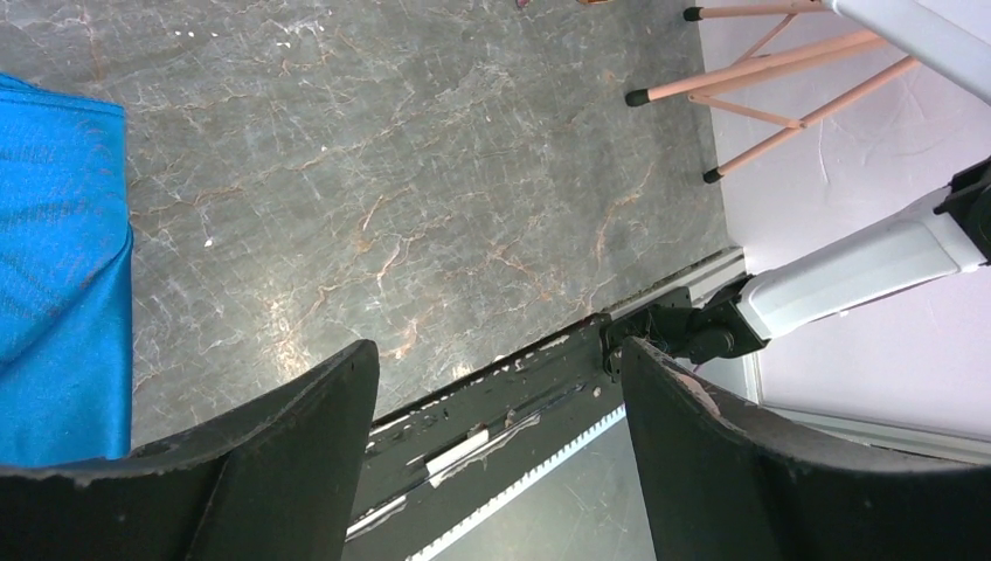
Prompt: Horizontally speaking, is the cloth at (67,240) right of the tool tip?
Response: no

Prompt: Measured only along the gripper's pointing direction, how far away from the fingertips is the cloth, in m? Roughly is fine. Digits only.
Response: 0.11

